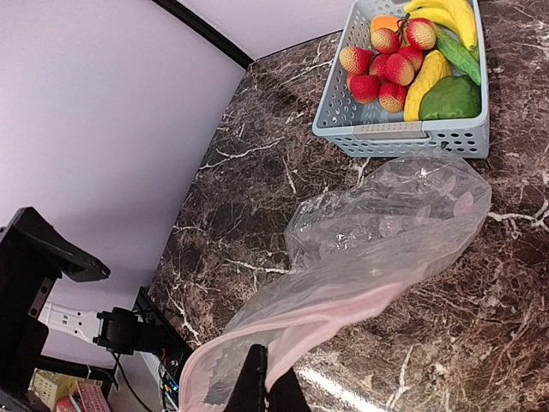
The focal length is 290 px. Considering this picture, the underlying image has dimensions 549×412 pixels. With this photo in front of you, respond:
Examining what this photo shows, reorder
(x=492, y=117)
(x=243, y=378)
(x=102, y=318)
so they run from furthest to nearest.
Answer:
(x=102, y=318) → (x=492, y=117) → (x=243, y=378)

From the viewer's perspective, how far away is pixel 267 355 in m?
0.086

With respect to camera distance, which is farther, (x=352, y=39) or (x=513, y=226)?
(x=352, y=39)

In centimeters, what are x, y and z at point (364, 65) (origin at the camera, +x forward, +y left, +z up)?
(32.9, -12.4, 17.8)

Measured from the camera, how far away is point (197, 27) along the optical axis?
27.76 inches

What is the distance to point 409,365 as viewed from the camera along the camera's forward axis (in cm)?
24.1

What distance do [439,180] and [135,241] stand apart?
67.6 cm

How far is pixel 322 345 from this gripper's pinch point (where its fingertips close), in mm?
261

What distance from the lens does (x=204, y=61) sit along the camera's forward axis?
29.83 inches

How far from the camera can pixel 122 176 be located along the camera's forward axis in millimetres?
657

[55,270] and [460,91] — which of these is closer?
[55,270]

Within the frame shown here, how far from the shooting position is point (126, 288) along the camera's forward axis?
0.687m

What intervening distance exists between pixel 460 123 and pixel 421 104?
68 millimetres

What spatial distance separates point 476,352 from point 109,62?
0.857 m

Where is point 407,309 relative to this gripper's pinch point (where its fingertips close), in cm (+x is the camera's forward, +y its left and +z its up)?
(17.5, -14.6, -5.5)

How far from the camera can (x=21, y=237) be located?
0.150 m

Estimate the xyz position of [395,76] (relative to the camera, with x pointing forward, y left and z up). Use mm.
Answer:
(302, -153, 154)

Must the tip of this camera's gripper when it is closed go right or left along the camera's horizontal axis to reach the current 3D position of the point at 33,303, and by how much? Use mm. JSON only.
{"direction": "left", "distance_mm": 176}

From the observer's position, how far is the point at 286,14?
23.06 inches

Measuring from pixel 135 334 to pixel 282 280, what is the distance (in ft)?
1.027

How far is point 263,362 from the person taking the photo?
0.262 ft

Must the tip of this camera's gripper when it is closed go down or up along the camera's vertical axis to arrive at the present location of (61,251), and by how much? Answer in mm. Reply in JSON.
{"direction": "up", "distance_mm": 25}

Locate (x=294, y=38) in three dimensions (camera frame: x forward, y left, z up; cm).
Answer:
(66.0, -7.1, 42.6)

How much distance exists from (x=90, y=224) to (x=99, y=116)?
0.259 meters

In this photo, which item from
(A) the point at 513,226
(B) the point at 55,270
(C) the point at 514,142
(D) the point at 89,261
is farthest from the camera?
(C) the point at 514,142

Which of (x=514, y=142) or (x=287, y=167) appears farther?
(x=287, y=167)

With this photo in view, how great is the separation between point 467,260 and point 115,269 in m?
0.723
